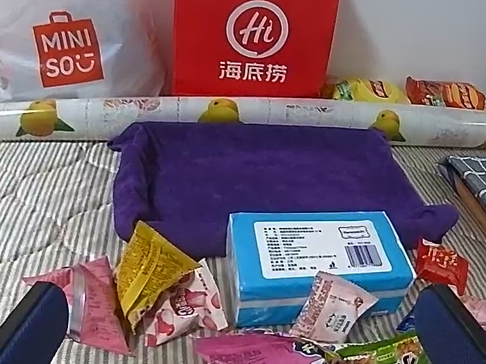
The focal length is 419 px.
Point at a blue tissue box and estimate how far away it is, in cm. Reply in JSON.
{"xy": [316, 261], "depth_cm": 33.8}
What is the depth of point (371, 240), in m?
0.364
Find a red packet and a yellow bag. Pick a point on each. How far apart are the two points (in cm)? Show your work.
Red packet: at (442, 266), depth ≈ 39.7 cm
Yellow bag: at (146, 266), depth ≈ 32.0 cm
Difference in the image plane ≈ 28.7 cm
Depth difference = 39.7 - 32.0 = 7.7 cm
Total distance = sqrt(difference in the image plane^2 + depth difference^2) = sqrt(28.7^2 + 7.7^2) = 29.7 cm
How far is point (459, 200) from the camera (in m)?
0.537
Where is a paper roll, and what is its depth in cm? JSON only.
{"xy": [249, 115], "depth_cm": 56.5}
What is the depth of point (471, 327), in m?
0.082
